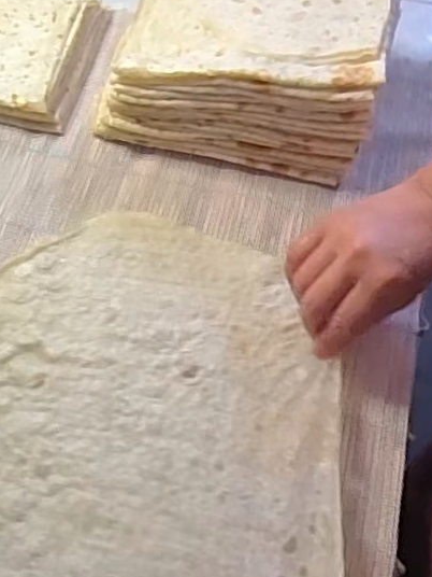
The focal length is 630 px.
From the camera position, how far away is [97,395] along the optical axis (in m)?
0.465

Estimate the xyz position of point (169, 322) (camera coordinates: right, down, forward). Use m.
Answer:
(-0.038, 0.026, 0.495)

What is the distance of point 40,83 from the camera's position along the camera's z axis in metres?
0.536

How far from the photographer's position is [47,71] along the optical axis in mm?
543

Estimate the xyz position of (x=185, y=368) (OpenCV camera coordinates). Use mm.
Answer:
(-24, 60, 480)

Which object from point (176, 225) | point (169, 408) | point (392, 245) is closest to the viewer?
point (392, 245)

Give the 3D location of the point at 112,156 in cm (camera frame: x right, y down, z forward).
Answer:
(-9.5, -12.0, 55.6)

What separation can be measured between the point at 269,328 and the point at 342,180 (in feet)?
0.499

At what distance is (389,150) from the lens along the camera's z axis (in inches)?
22.46

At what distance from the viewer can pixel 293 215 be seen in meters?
0.542

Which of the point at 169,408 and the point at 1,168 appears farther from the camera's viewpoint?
the point at 1,168

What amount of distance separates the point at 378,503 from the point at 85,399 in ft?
0.714

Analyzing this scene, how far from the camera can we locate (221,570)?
1.392 feet

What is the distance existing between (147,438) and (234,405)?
0.068m

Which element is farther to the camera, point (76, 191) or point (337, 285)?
point (76, 191)

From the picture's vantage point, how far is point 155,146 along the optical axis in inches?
21.70

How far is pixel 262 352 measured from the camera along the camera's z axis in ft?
1.603

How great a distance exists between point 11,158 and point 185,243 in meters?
0.181

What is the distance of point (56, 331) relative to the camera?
0.485 metres

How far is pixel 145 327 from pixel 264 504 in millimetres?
153

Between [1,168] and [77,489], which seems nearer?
[77,489]

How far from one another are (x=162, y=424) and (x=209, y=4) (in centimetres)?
35.1

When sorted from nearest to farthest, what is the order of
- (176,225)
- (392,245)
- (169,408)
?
1. (392,245)
2. (169,408)
3. (176,225)
